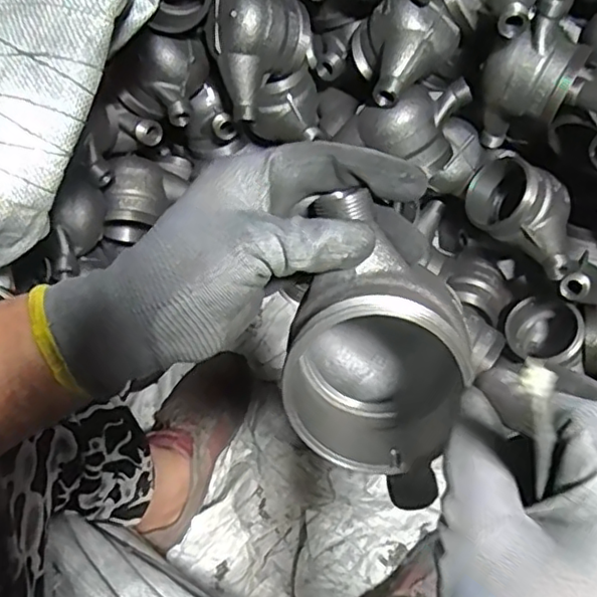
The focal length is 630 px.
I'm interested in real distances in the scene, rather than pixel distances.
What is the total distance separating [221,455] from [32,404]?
18.65 inches

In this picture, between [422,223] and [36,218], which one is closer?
[36,218]

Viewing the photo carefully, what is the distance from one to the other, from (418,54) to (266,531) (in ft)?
1.679

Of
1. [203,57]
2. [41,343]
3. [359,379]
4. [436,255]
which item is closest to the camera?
[41,343]

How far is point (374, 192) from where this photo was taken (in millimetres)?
270

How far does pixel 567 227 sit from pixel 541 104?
0.135 metres

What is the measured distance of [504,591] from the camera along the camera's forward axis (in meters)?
0.203

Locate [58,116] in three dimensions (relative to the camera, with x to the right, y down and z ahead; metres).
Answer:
(-0.143, -0.108, 0.371)

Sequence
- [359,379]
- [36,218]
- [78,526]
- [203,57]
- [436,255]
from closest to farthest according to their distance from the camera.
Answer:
[359,379] < [36,218] < [78,526] < [203,57] < [436,255]

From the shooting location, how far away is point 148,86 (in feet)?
2.079

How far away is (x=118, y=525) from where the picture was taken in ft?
1.726

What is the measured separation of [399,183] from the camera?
266 mm

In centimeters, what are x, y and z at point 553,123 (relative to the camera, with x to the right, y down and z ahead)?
(24.7, -17.0, 61.2)

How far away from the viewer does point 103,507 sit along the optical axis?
48.4 cm

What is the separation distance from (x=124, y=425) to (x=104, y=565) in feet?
0.324

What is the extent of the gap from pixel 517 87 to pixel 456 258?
22.4cm

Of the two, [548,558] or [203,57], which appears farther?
[203,57]

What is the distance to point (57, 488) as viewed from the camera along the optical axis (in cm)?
39.5

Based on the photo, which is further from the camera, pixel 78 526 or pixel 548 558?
pixel 78 526

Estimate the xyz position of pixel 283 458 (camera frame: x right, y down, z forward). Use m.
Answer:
(-0.016, 0.175, 0.687)

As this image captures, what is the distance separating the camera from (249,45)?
592 mm

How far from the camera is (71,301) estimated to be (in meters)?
0.252

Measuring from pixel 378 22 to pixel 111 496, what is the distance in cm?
48.3
